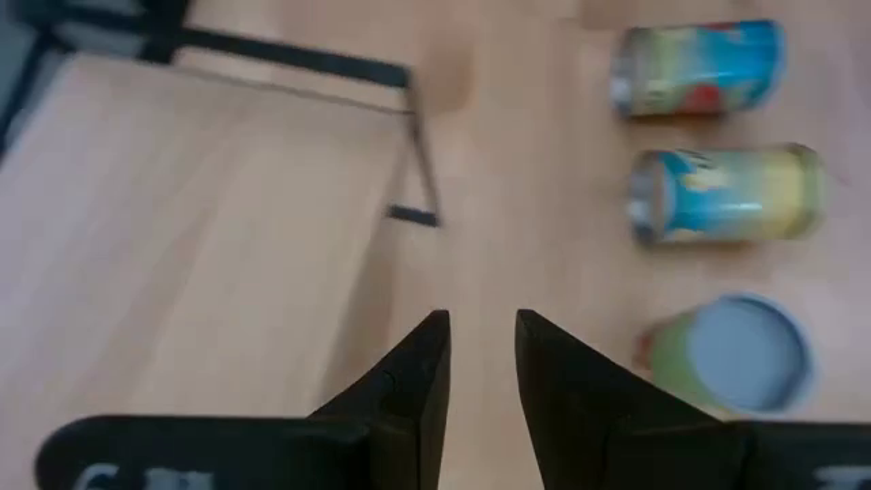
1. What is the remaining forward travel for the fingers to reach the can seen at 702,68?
0.249 m from the fingertips.
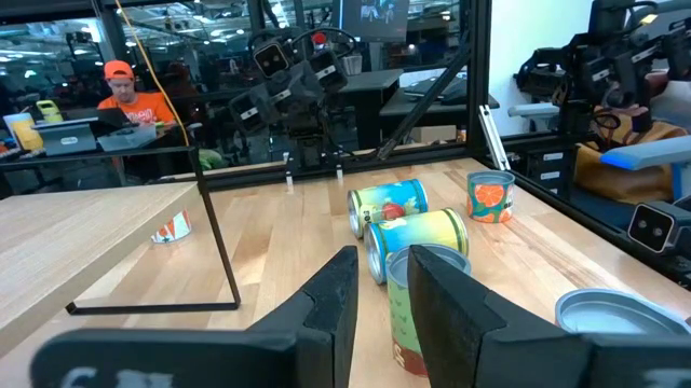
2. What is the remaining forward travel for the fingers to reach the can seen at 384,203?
0.339 m from the fingertips.
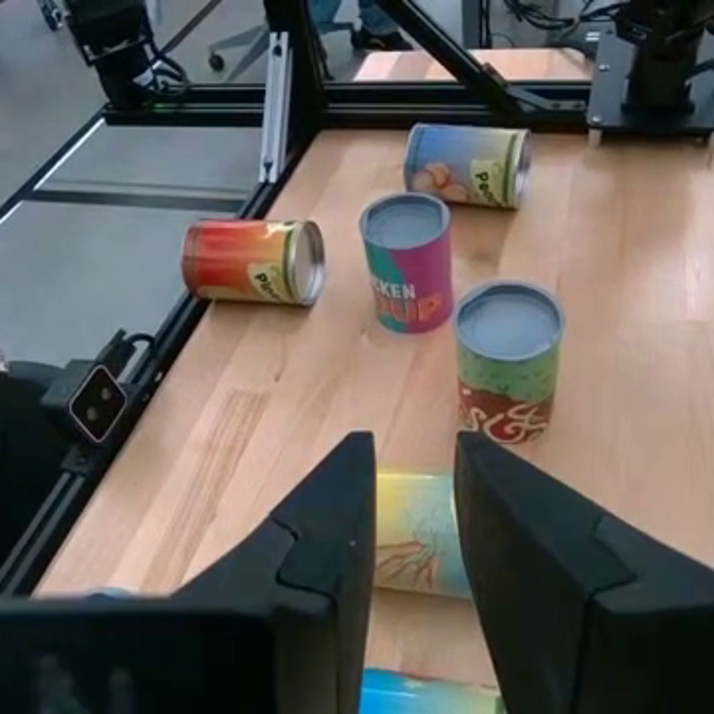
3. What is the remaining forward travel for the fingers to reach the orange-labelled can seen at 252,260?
0.395 m from the fingertips.
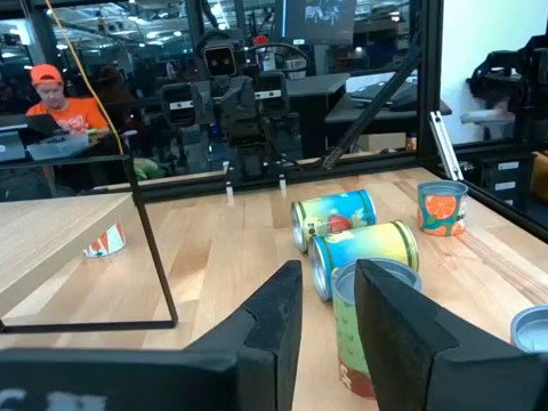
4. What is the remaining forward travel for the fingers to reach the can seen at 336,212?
0.342 m from the fingertips.
